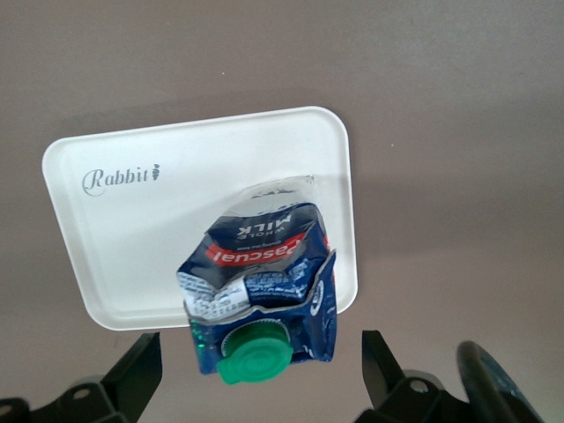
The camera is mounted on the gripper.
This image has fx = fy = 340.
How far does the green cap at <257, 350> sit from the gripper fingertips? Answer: 14 millimetres.
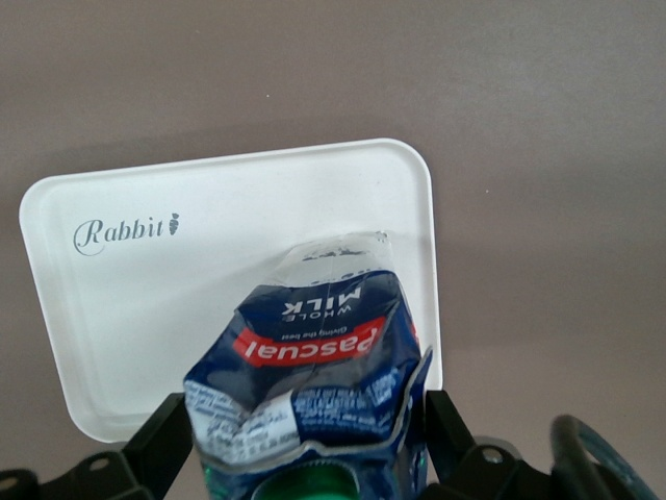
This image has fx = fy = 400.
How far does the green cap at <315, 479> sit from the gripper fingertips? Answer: 61 millimetres.
